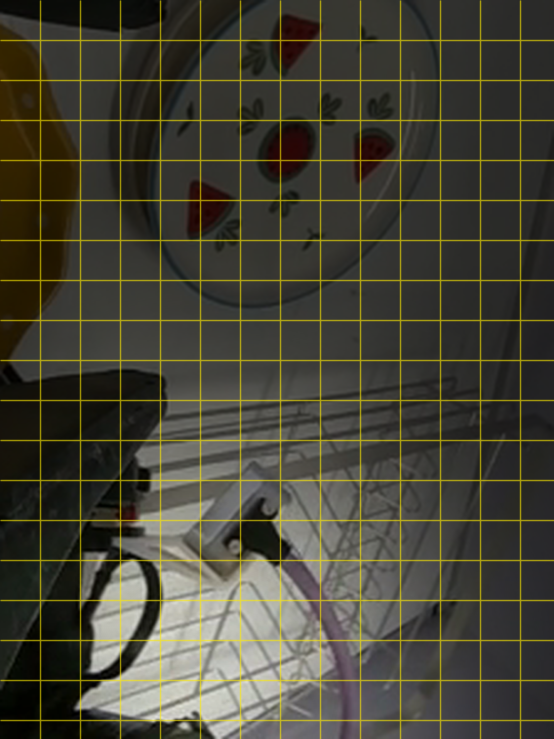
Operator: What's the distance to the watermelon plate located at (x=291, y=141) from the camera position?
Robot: 54.3 centimetres from the camera.
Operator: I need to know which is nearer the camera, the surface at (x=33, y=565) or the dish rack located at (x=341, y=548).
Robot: The surface at (x=33, y=565) is nearer the lens.
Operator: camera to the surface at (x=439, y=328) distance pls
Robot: Estimated at 78.1 centimetres.
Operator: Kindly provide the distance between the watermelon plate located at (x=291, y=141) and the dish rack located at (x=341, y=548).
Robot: Approximately 42.2 centimetres.
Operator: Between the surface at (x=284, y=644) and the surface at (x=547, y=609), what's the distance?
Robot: It comes to 27.9 centimetres.
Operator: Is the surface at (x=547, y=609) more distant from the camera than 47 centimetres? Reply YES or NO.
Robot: YES
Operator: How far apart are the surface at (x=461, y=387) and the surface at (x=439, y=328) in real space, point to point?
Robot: roughly 9.4 centimetres
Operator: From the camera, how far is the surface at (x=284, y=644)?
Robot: Maybe 89.5 centimetres.
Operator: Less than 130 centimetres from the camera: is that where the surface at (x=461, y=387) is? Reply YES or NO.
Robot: YES
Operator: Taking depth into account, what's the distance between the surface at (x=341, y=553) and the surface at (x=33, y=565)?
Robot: Approximately 79.2 centimetres.
